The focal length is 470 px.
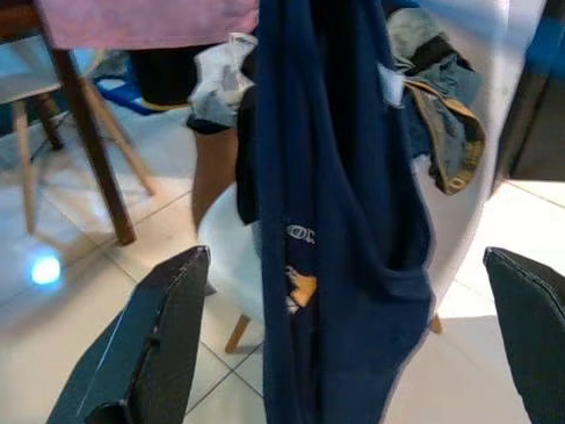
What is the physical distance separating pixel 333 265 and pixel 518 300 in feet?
0.887

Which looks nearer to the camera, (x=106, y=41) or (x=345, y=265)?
(x=345, y=265)

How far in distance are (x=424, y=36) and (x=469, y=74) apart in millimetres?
81

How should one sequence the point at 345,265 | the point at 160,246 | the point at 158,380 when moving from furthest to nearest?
the point at 160,246
the point at 345,265
the point at 158,380

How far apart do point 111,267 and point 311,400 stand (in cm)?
85.5

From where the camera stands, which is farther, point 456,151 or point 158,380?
point 456,151

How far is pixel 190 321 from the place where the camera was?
0.094m

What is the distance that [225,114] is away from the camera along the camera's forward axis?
0.531 meters

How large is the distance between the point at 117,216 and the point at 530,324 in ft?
3.838

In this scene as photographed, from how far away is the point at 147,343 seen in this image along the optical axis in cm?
7.9

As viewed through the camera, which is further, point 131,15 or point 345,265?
point 131,15

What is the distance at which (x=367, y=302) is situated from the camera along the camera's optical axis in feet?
1.309

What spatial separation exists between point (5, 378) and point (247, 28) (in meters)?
0.832

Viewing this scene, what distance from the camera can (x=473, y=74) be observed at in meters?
0.616

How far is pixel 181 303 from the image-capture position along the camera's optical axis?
89 mm

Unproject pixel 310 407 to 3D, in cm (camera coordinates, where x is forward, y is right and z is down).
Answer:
(43.9, 2.7, 18.2)

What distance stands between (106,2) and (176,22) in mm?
99

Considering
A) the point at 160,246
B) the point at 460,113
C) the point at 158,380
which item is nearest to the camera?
the point at 158,380

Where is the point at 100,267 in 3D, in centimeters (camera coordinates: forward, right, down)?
(117.1, -44.4, 13.5)

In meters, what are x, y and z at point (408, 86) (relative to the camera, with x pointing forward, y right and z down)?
(0.521, 0.145, -0.144)

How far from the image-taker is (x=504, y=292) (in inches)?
3.85

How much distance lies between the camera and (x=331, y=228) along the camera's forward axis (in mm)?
343

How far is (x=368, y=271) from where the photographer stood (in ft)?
1.219
